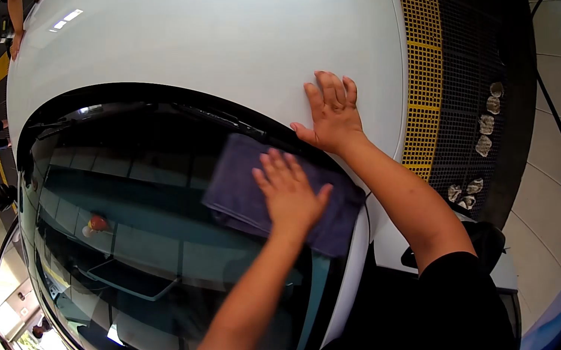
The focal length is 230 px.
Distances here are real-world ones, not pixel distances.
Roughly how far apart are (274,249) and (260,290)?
0.251 ft

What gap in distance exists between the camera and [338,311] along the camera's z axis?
46.7 centimetres

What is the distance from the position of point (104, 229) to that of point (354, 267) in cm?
72.7

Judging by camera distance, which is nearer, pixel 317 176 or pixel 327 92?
pixel 327 92

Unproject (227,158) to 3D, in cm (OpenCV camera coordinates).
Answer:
(-10.0, -3.1, 43.3)

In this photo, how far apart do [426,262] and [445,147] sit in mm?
1449

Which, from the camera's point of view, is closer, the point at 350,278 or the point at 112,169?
the point at 350,278

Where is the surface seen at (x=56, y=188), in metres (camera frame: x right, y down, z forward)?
(-1.141, 0.115, 0.777)

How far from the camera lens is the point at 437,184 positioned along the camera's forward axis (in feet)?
4.668

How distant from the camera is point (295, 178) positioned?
1.472 feet

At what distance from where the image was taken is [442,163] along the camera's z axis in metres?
1.357

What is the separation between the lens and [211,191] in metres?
0.430

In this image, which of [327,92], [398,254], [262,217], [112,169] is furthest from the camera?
[112,169]

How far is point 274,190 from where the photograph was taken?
0.437 metres

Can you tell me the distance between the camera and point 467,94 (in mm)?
1104

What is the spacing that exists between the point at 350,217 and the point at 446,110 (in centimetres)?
129.7

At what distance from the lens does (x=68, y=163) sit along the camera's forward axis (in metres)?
0.870

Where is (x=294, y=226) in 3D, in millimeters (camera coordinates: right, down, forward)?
(27, 93, 412)

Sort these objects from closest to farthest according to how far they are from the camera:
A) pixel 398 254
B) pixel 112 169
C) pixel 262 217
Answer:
pixel 262 217
pixel 398 254
pixel 112 169

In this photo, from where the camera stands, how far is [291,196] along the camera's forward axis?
435 mm

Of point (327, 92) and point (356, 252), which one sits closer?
point (327, 92)

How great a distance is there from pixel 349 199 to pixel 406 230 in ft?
0.587

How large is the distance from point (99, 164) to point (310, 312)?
1.213 m
